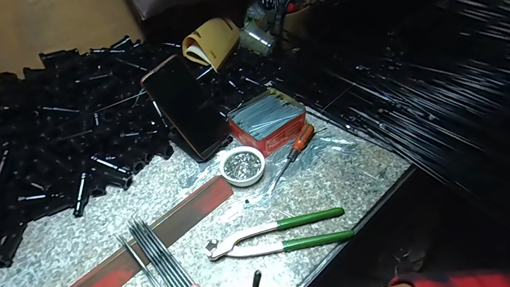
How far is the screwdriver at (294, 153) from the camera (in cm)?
46.8
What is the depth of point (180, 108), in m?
0.445
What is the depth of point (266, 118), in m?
0.494
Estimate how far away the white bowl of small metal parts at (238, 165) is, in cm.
45.6
